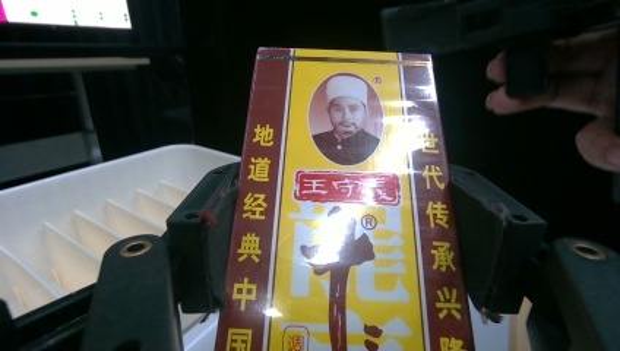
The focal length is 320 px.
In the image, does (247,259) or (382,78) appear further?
(382,78)

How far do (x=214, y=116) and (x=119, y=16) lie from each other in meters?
0.780

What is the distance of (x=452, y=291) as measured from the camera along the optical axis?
6.8 cm

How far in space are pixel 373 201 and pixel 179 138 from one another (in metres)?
2.276

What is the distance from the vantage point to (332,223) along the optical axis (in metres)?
0.074

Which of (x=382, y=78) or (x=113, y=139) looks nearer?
(x=382, y=78)

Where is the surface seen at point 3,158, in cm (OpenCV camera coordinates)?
(-128.8, -7.3, 132.6)

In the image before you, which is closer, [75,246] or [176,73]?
[75,246]

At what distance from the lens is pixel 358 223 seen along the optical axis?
0.241 feet

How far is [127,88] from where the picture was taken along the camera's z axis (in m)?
2.071

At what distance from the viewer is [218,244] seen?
67 mm

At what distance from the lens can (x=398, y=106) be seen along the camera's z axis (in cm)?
8.8

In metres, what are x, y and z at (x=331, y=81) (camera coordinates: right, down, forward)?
(0.006, -0.027, 0.092)

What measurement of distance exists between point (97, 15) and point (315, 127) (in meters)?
1.923

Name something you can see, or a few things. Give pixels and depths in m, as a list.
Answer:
- glossy printed cardboard box (344,212): 0.075 m

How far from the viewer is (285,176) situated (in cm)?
7.9

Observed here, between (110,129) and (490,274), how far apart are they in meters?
2.427

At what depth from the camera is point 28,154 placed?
139.0 cm
